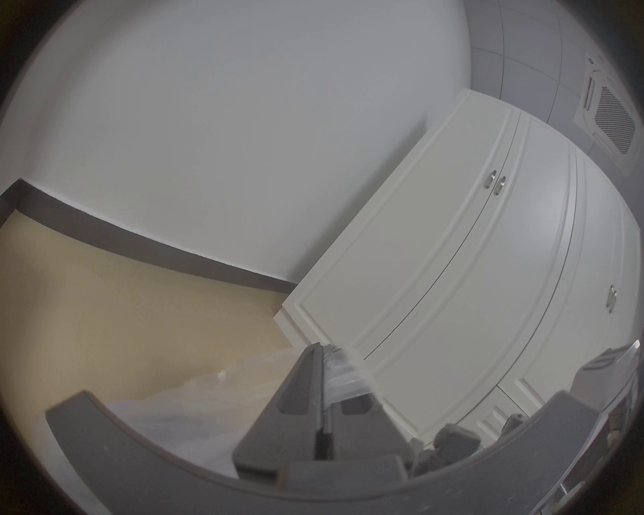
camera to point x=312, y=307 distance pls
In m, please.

0.684 metres

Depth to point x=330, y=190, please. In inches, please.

32.0 inches

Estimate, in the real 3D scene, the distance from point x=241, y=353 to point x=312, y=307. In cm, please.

31.6 centimetres

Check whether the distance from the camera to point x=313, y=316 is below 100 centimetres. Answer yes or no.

Yes

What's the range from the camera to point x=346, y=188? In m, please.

0.872 metres

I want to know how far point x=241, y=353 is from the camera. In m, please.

0.472 metres

